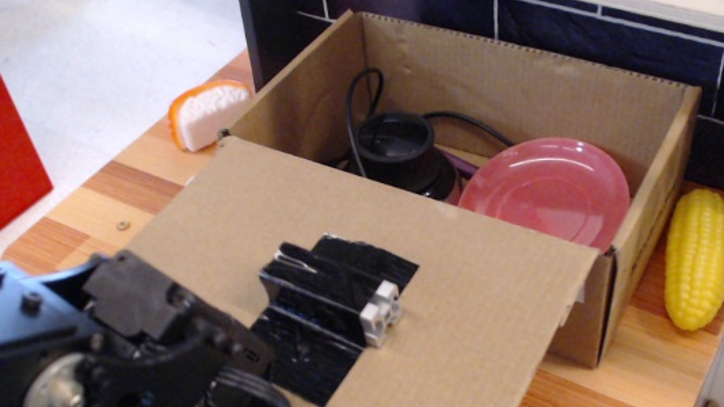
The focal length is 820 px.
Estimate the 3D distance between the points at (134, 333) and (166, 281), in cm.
1.6
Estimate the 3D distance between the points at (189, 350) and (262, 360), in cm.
6.7
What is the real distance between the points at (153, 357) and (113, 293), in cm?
2.8
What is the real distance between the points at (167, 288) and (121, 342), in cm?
1.9
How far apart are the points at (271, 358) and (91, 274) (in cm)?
7.7
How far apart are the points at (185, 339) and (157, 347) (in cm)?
0.9
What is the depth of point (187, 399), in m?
0.231
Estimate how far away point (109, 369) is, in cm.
19.2
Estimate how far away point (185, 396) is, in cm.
22.9
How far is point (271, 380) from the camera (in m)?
0.294
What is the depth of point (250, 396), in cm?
28.9
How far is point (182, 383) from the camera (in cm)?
22.3
